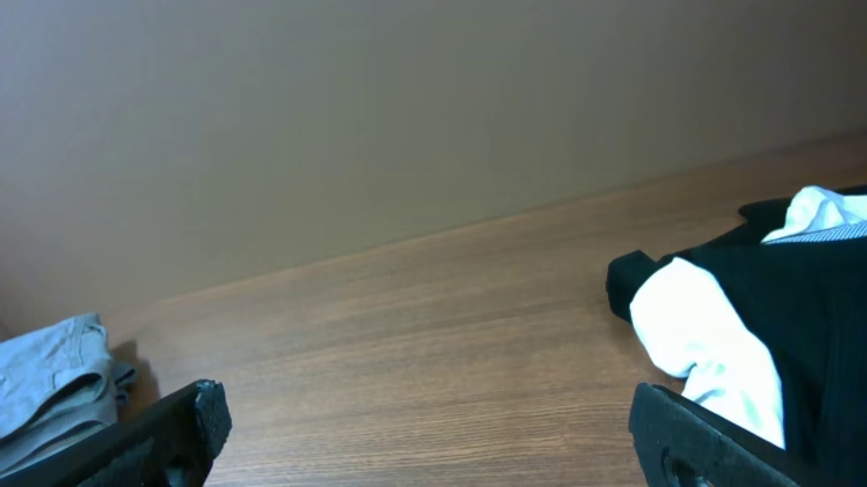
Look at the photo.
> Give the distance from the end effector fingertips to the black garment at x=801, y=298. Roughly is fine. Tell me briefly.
Something like 13 in.
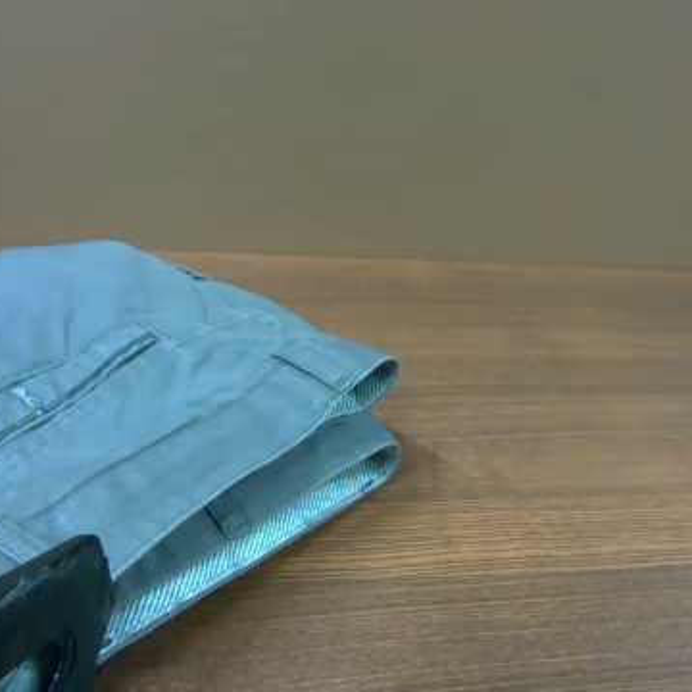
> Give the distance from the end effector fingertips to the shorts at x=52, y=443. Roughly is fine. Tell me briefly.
Something like 9 in.
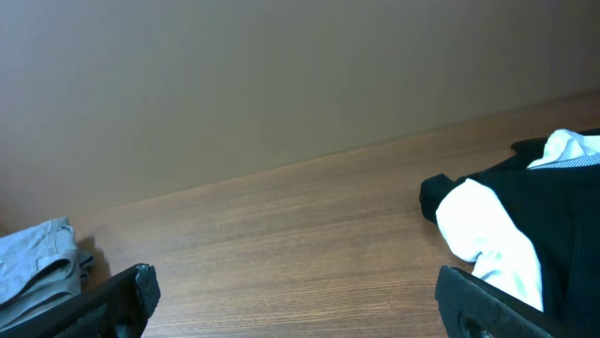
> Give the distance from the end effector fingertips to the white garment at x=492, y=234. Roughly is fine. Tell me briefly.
Something like 10 in.
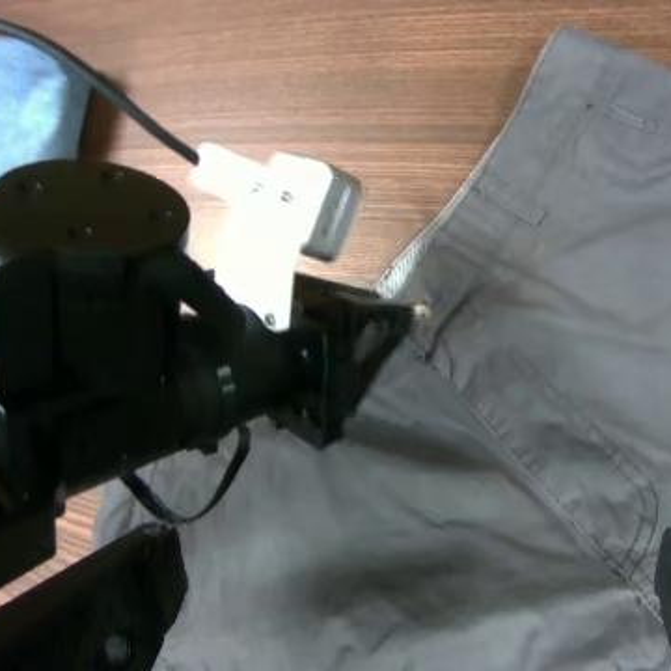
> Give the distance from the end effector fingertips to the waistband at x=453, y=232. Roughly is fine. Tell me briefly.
Something like 12 in.
